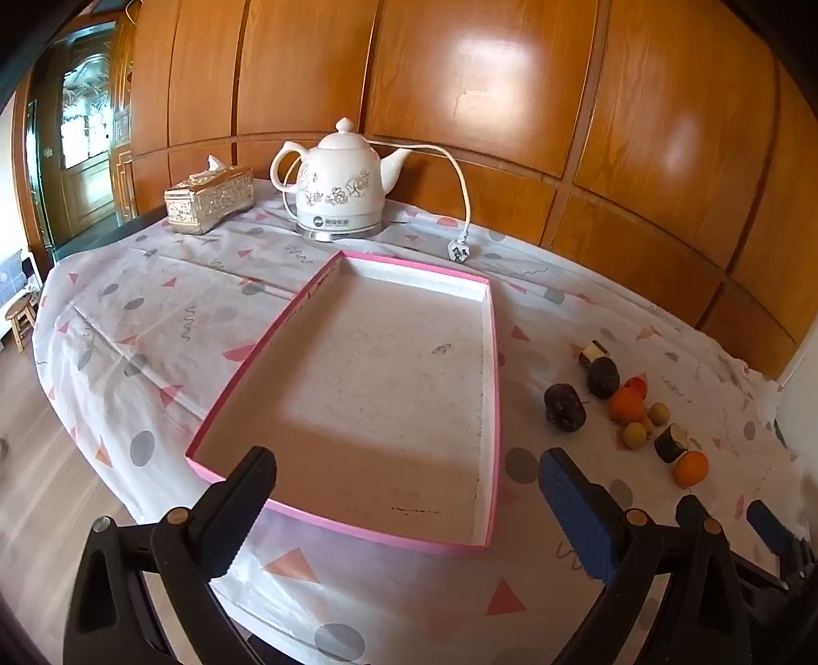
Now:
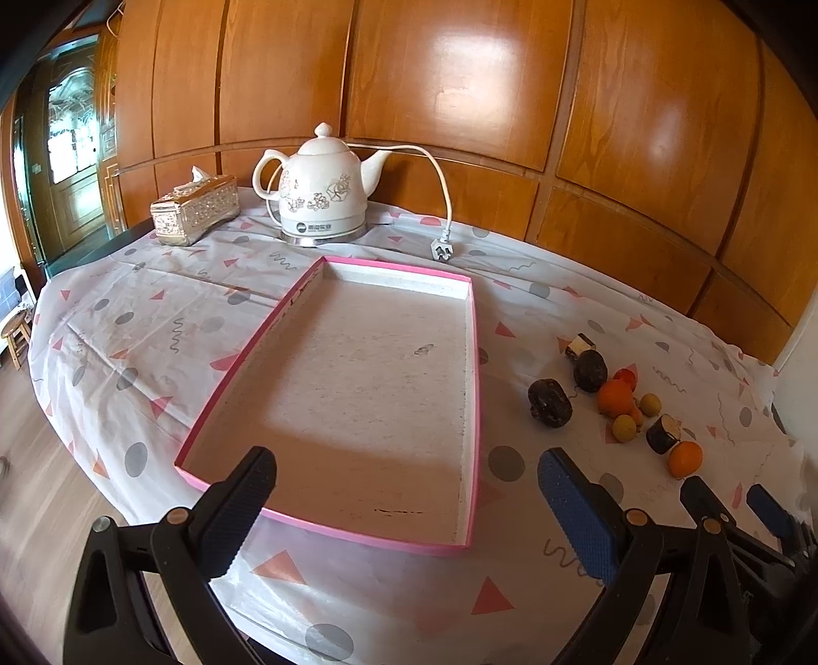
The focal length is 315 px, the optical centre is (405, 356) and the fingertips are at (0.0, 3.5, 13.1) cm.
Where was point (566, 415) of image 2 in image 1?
[580, 420]
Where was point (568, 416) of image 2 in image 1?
[582, 421]
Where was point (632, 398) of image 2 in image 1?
[643, 407]
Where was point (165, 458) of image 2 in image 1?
[174, 448]
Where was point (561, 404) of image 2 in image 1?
[576, 409]
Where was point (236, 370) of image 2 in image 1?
[251, 361]
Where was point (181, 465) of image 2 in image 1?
[192, 456]
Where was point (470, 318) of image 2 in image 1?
[488, 320]
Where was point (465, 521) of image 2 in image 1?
[484, 521]
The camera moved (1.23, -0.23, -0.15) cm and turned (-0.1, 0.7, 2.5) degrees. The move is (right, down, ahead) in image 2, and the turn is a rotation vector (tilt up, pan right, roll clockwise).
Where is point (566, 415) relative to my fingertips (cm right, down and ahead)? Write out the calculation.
Match in image 1: (580, 420)
Lens distortion: too large to triangulate
Depth by eye: about 23.6 cm
Right of the camera: about 13.5 cm
Down from the camera: about 4.9 cm
From the fingertips = (right, down, depth) - fingertips = (13.5, 4.9, 23.6) - (0.0, 3.5, 13.1) = (13.5, 1.4, 10.5) cm
Between the fingers? no
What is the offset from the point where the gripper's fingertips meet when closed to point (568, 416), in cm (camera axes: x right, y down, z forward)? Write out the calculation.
Match in image 1: (582, 421)
Lens distortion: too large to triangulate
Depth by eye: about 23.7 cm
Right of the camera: about 13.8 cm
Down from the camera: about 5.1 cm
From the fingertips = (right, down, depth) - fingertips = (13.8, 5.1, 23.7) - (0.0, 3.5, 13.1) = (13.8, 1.6, 10.6) cm
Between the fingers? no
